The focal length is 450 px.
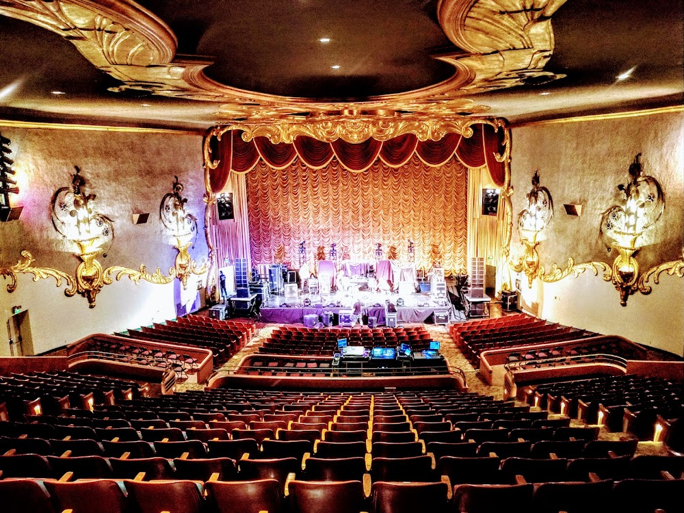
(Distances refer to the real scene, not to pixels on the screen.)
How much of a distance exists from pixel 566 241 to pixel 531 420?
9.99m

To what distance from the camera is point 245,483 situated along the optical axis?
3.15 m

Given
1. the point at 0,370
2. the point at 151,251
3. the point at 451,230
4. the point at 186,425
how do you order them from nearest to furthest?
the point at 186,425, the point at 0,370, the point at 151,251, the point at 451,230

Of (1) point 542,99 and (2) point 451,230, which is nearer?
(1) point 542,99

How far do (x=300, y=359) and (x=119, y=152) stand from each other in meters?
8.85

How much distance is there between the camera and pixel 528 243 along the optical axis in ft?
52.3

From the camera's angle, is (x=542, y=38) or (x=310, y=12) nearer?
(x=310, y=12)

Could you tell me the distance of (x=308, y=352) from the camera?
40.2ft

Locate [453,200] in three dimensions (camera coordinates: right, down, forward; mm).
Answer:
(4808, -2441, 19672)

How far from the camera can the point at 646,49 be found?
642 cm

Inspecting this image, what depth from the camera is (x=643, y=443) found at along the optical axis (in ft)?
20.5

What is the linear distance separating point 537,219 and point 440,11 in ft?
40.0

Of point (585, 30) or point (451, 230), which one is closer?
point (585, 30)

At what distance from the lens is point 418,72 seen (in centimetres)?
830

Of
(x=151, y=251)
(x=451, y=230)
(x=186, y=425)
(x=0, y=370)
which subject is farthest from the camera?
(x=451, y=230)

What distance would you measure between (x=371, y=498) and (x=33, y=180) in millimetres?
13159

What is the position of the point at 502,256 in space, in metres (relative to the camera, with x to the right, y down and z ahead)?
(6.38, -0.01, 18.08)

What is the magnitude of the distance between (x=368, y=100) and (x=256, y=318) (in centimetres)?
980

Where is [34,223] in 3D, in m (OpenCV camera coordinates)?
(-8.50, -0.92, 12.58)

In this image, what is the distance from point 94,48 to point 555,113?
12.5 meters

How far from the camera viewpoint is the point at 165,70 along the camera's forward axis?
7.36 m

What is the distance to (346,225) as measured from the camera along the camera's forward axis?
20.6 metres

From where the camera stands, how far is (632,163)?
12.4 metres
